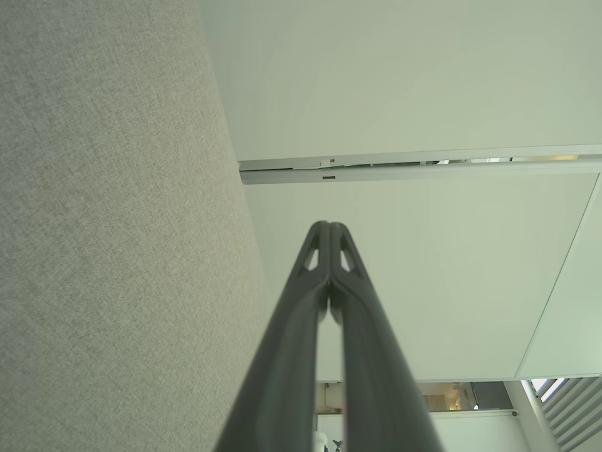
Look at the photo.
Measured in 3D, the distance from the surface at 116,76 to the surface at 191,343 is twenty-three centimetres.
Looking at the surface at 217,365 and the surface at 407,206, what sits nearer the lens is the surface at 217,365.
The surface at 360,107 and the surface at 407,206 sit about twenty-seven centimetres from each other.
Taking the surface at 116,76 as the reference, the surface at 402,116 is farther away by forty-one centimetres.
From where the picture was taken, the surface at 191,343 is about twenty-nine centimetres away.
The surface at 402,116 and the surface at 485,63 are eighteen centimetres apart.
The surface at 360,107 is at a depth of sixty-one centimetres.
